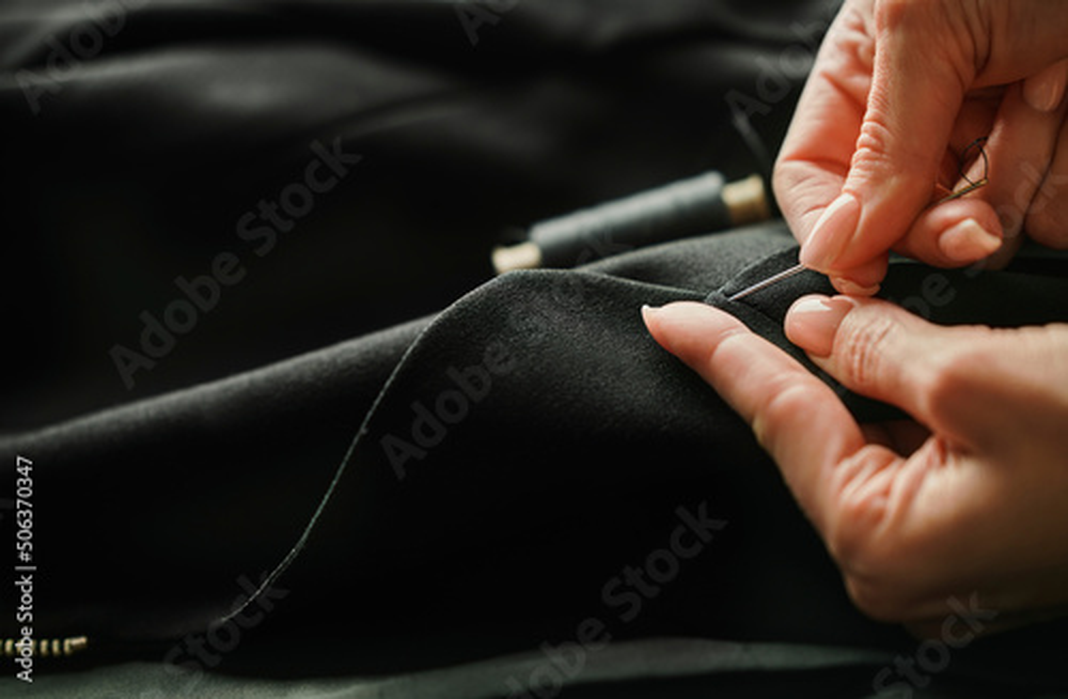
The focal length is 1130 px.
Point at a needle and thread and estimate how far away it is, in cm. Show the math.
Position in the image: (949, 197)
Opposite edges: (729, 300), (987, 163)
Span in pixels = sqrt((987 - 729)**2 + (300 - 163)**2) = 292 px
True span ~ 5.2 cm
Distance from the camera = focal length * true span / span in pixels = 1130 * 5.2 / 292 = 20.1 cm
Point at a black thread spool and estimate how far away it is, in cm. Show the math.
Position in the image: (639, 223)
Opposite edges: (494, 259), (763, 191)
Span in pixels = sqrt((763 - 494)**2 + (259 - 191)**2) = 277 px
True span ~ 5.9 cm
Distance from the camera = focal length * true span / span in pixels = 1130 * 5.9 / 277 = 24.1 cm
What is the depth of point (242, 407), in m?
0.202
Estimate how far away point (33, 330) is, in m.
0.238
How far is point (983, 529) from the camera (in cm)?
16.8
